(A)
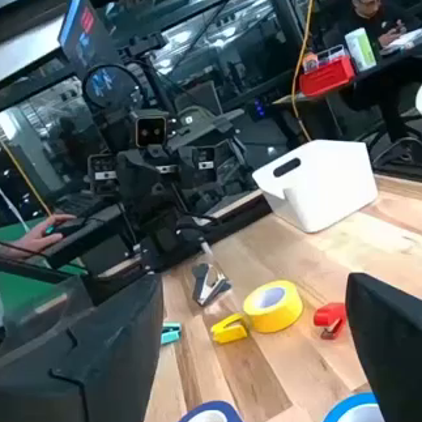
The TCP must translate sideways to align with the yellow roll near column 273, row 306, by 4.3 cm to the right.
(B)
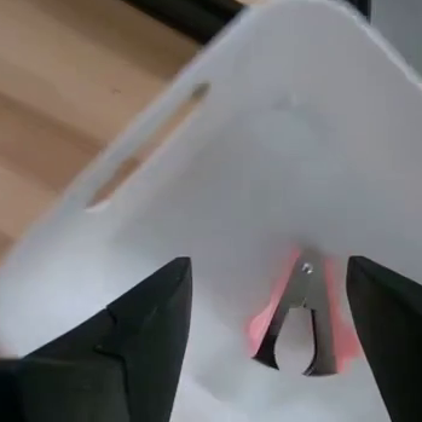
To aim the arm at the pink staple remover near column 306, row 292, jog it 2.2 cm to the right and 4.9 cm down.
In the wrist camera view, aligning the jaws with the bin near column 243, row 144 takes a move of 0.8 cm to the left and 1.7 cm up.
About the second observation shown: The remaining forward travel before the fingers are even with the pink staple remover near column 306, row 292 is 6.4 cm.
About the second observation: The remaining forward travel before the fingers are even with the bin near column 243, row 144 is 8.7 cm.
